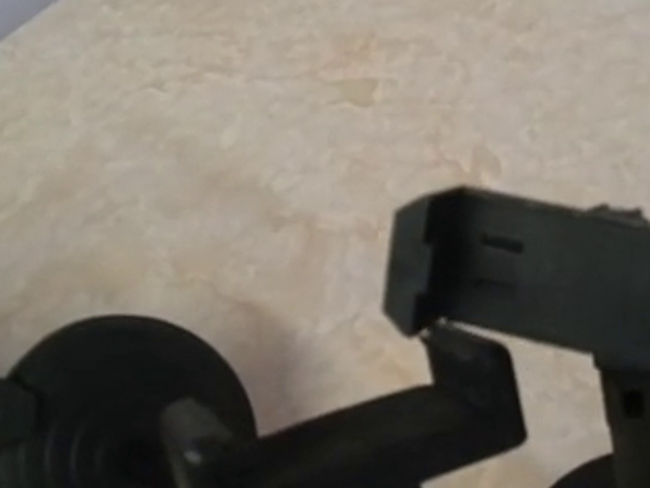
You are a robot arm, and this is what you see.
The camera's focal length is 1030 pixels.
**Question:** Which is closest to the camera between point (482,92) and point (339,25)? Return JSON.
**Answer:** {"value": "point (482,92)"}

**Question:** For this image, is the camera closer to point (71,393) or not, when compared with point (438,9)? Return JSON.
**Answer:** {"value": true}

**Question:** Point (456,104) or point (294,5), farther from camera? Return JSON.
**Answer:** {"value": "point (294,5)"}

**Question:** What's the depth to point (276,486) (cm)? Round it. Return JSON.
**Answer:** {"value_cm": 20}

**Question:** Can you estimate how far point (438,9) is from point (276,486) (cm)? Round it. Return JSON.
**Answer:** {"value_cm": 50}

